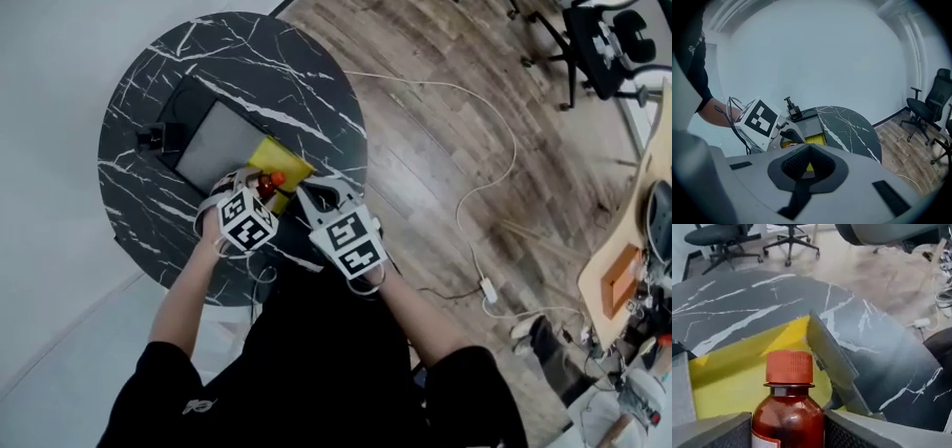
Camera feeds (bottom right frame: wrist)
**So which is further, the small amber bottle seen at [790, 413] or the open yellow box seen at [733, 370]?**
open yellow box

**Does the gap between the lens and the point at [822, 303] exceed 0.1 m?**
yes

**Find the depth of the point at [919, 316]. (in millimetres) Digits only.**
1230

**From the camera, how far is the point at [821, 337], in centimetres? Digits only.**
15.4

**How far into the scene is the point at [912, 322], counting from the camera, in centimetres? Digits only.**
117.4

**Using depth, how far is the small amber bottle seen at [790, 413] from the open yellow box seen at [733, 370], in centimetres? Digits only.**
11.2

